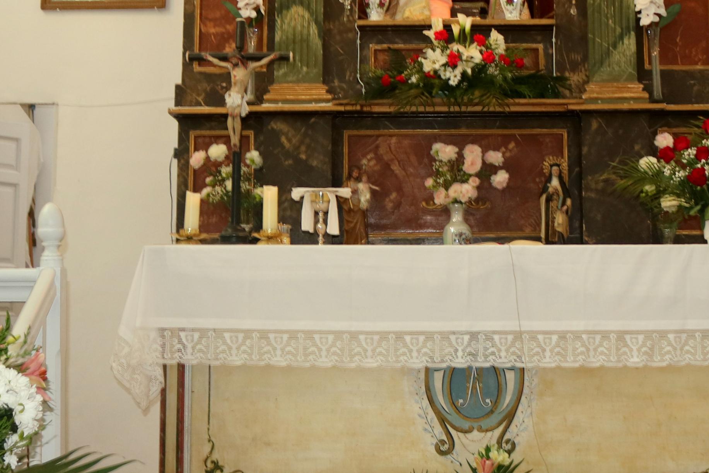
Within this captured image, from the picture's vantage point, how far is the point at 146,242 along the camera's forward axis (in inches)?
359

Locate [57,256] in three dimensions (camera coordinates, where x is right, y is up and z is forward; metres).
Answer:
(-1.05, -0.07, 4.64)

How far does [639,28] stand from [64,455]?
550cm

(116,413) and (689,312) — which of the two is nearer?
(689,312)

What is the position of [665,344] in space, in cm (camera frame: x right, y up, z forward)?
(130, -45, 526)

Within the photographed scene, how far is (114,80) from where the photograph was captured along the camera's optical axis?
9123 mm

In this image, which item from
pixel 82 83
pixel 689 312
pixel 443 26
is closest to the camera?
pixel 689 312

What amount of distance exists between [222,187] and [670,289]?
3.19 m

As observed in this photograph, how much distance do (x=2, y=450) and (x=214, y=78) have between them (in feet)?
17.7

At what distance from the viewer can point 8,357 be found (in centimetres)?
341

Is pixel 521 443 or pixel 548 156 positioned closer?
pixel 521 443

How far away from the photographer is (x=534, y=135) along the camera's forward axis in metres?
7.90

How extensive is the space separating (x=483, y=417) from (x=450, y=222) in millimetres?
1178

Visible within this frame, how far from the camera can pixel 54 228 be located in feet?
15.3

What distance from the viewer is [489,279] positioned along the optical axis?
5291 millimetres

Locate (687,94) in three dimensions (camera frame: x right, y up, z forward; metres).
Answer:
(2.14, 0.91, 7.98)

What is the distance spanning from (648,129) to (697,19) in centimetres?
87

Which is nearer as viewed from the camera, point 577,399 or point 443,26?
point 577,399

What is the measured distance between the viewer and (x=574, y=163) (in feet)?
25.8

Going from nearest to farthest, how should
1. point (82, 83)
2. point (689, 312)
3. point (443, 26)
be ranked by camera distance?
point (689, 312), point (443, 26), point (82, 83)

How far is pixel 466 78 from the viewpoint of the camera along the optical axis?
298 inches

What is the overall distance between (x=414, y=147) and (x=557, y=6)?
132 centimetres

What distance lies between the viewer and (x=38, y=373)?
3247 mm
